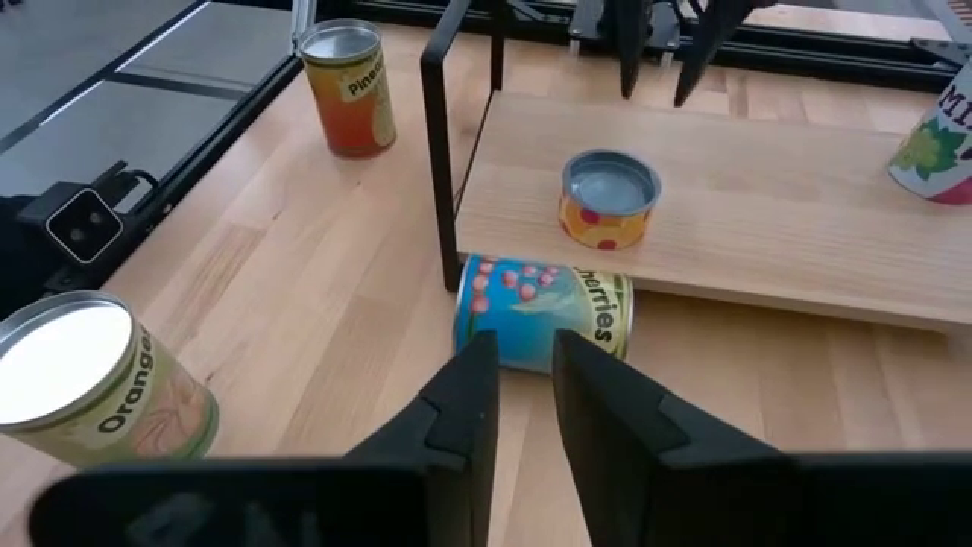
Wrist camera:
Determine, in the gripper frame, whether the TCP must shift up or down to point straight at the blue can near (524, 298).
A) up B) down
B

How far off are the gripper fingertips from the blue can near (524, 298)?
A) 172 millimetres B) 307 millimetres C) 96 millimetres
A

